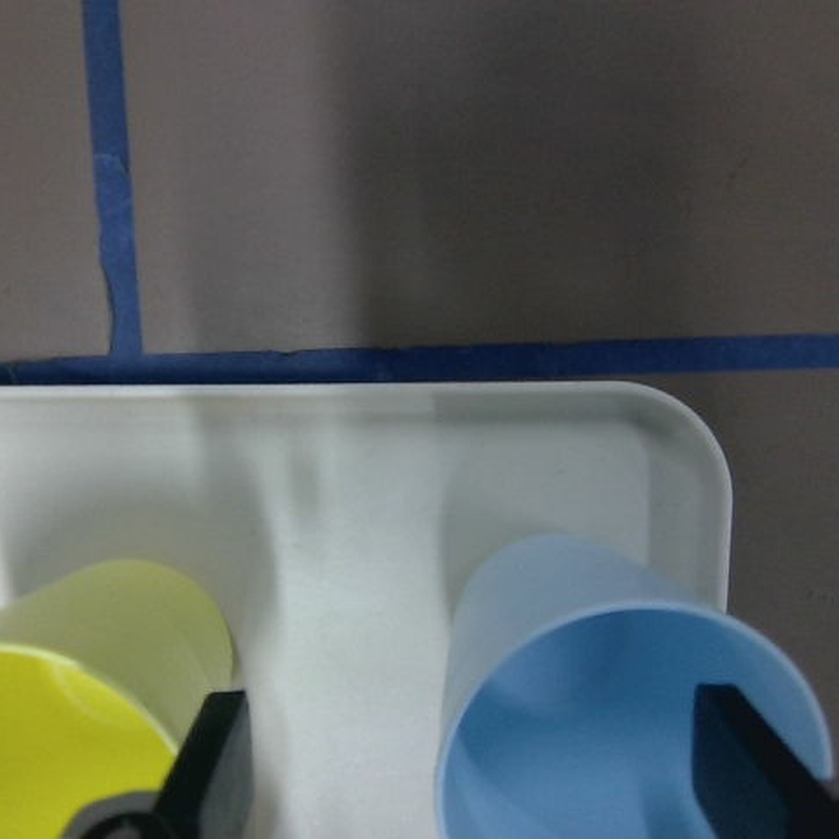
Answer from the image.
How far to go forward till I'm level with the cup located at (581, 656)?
7.4 cm

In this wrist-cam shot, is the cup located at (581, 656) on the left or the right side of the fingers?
Right

